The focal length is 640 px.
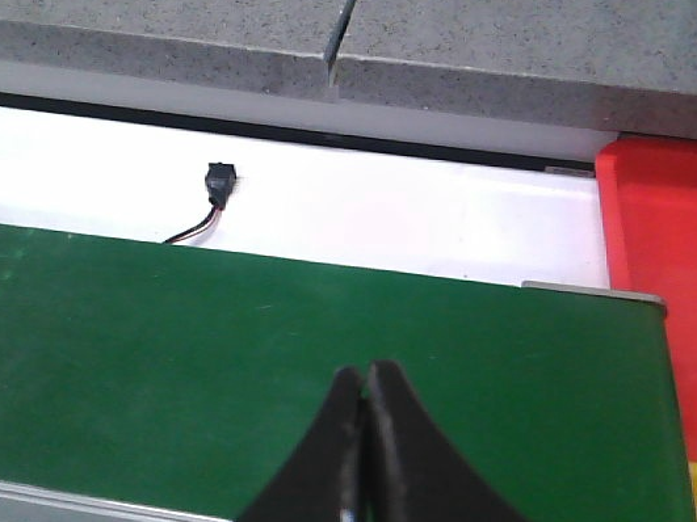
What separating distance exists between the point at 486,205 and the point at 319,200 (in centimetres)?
13.0

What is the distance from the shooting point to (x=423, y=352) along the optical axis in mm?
340

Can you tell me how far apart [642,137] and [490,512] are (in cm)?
47.1

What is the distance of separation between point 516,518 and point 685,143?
0.479 m

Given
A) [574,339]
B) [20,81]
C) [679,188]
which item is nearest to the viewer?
[574,339]

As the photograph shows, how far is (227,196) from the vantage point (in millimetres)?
504

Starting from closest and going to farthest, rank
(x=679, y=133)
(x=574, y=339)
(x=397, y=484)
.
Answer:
(x=397, y=484) < (x=574, y=339) < (x=679, y=133)

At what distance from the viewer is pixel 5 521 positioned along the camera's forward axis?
1.142ft

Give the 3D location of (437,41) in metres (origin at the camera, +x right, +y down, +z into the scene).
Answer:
(0.066, -0.162, 0.472)

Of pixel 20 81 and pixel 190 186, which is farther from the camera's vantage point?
pixel 20 81

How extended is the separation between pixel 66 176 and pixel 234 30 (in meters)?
0.180

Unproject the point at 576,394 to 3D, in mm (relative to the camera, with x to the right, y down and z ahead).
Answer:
(114, 66, 324)

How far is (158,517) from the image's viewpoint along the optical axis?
0.297m

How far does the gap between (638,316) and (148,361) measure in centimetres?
26.1

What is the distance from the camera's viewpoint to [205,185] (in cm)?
51.4

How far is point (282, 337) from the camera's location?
347mm

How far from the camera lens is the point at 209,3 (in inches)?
20.01

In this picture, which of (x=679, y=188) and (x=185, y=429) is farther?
(x=679, y=188)

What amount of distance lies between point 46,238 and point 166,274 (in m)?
0.080

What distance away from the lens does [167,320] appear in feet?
1.163

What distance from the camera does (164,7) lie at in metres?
0.505

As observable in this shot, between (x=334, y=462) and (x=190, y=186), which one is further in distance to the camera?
(x=190, y=186)

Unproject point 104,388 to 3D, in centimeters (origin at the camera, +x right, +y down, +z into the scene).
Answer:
(-12.2, 6.4, 33.0)
